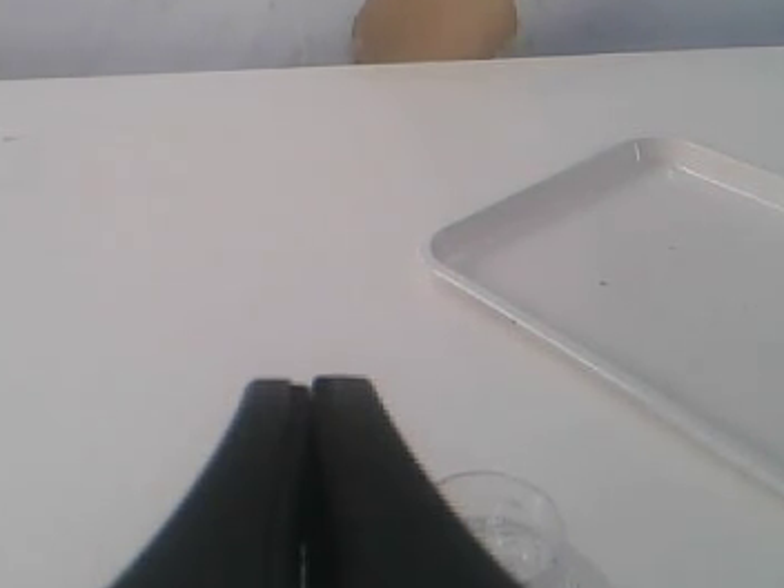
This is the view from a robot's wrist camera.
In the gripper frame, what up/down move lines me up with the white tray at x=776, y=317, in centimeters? down: 15.1
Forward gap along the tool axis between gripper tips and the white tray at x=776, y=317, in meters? 0.296
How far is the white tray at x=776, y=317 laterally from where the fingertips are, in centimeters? right: 19.6
